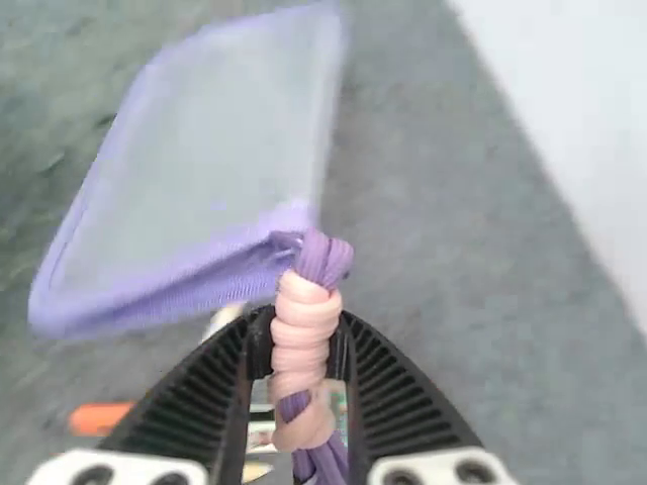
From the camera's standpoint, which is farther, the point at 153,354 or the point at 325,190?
the point at 325,190

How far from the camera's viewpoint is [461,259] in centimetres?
37.0

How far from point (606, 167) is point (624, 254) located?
3.35 inches

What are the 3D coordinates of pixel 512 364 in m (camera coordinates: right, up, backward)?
(0.145, -0.098, -0.370)

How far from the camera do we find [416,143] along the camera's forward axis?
1.227 ft

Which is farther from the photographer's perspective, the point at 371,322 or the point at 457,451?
the point at 371,322

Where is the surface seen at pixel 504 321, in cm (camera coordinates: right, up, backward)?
(14.1, -6.4, -37.5)

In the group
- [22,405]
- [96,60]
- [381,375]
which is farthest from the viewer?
[96,60]

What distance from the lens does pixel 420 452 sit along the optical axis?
0.261 feet

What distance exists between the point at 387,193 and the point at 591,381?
9.72 inches

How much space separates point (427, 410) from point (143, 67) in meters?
0.294

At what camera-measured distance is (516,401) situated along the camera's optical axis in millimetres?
364

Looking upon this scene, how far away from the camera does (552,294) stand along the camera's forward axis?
0.401 m

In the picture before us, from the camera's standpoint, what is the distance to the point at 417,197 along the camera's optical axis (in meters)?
0.365

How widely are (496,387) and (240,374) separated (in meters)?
0.311

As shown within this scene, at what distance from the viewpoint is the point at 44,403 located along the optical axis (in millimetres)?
245

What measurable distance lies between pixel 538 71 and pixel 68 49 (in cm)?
35.9

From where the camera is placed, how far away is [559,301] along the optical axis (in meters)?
0.402

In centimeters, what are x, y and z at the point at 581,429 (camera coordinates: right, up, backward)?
(20.9, -15.7, -38.4)

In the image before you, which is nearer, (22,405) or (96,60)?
(22,405)

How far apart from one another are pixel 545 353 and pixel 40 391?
36.4 cm

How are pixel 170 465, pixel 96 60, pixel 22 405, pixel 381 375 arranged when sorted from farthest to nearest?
pixel 96 60 > pixel 22 405 > pixel 381 375 > pixel 170 465

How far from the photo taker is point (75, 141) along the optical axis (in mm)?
275
